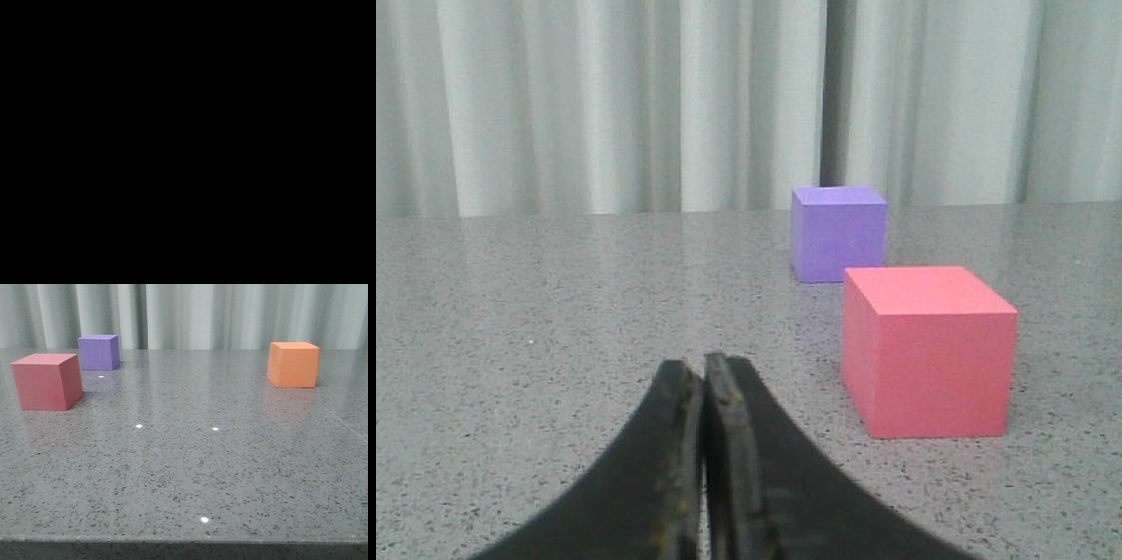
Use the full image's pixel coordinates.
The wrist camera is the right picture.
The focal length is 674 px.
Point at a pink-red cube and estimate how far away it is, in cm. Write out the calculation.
Pixel: (928, 350)
Endpoints: (844, 351), (1015, 351)
Size in the image = 1015 - 844 = 171 px
Actual size ≈ 8.0 cm
Depth = focal length * actual size / size in the image = 674 * 8.0 / 171 = 31.5 cm
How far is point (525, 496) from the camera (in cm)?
26.9
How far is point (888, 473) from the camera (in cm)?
28.0
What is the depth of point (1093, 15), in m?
0.709
